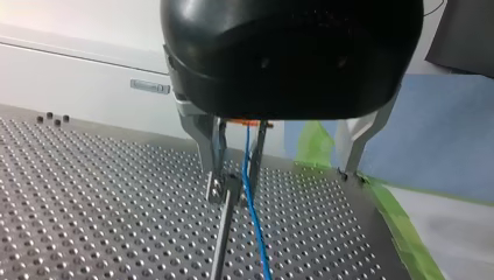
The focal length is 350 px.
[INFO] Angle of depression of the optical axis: 18°
